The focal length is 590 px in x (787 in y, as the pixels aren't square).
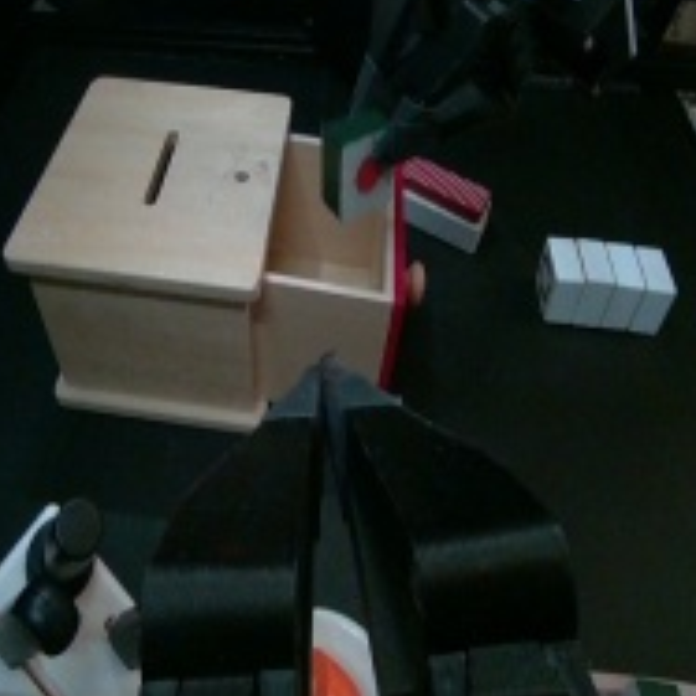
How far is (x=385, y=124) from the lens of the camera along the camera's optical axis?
0.287 metres

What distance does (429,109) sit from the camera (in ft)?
0.905

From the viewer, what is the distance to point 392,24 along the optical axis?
27.0 cm

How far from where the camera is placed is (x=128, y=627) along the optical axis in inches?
10.06

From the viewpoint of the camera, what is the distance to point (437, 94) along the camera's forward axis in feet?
0.900

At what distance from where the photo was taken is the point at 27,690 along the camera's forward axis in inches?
9.85

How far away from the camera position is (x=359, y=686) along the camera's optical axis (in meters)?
0.333

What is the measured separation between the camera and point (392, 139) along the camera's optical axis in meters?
0.285

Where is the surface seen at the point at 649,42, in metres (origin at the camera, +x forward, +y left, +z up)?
(0.740, -0.382, 0.291)

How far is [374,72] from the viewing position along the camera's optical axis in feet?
0.932
